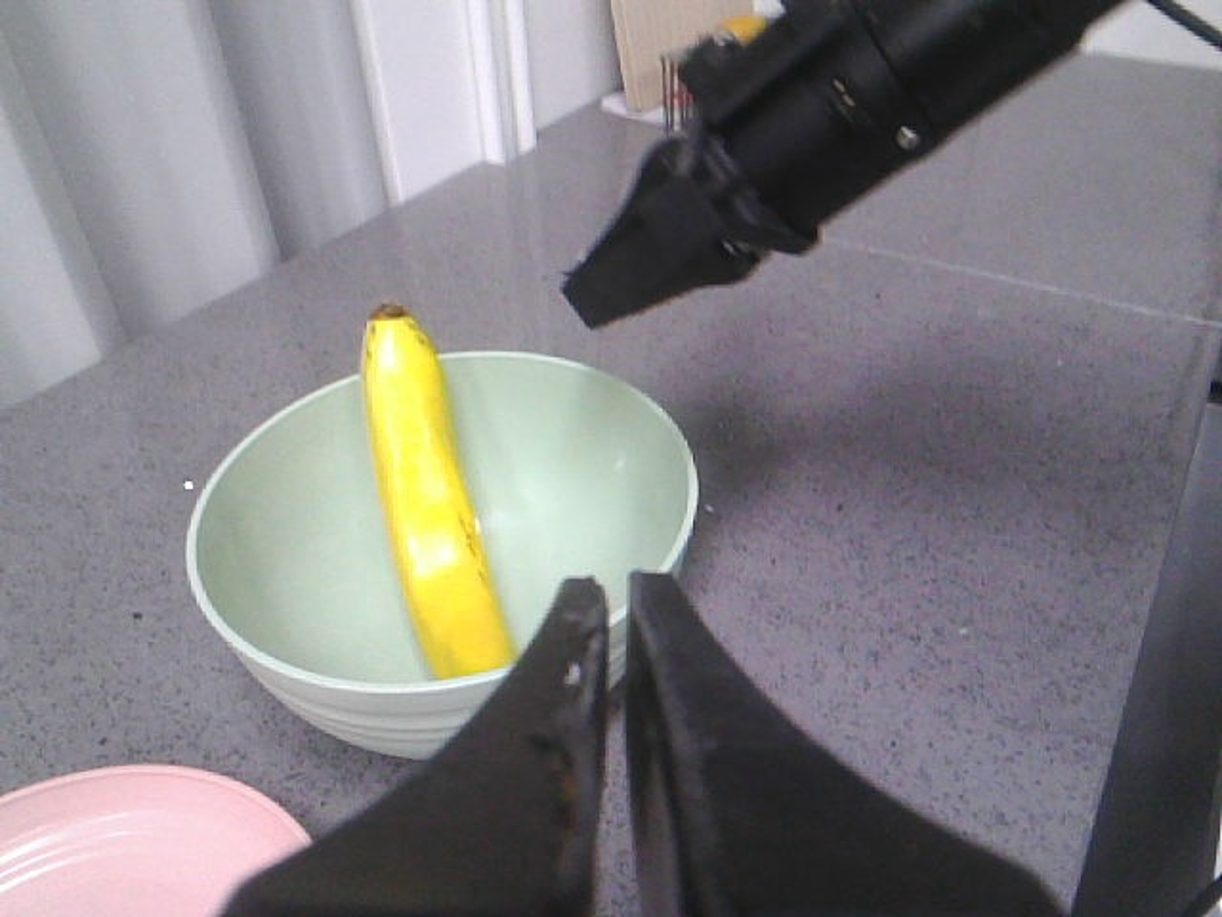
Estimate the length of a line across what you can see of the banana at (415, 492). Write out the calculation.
Physical span ≈ 3.7 cm
Edge pixels: (382, 501), (463, 480)
Span in pixels = √((463 - 382)² + (501 - 480)²) = 84 px
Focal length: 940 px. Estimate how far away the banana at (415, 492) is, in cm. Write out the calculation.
Distance from the camera = focal length · physical span / span in pixels = 940 · 3.7 / 84 = 41.4 cm
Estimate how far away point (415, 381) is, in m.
0.416
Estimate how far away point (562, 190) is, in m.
0.811
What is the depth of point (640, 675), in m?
0.096
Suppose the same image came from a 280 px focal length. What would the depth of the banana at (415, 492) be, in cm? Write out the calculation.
Distance from the camera = focal length · physical span / span in pixels = 280 · 3.7 / 84 = 12.3 cm
